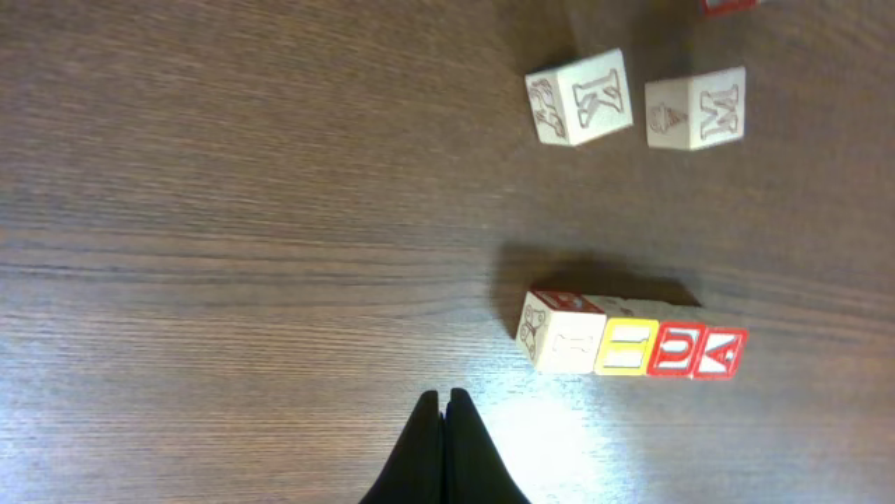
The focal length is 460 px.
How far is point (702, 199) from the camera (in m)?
0.25
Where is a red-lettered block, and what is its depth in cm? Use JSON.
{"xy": [722, 345], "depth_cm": 23.7}
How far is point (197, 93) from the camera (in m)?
0.17
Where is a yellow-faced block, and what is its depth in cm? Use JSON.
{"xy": [629, 336], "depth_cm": 21.8}
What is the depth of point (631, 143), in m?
0.23
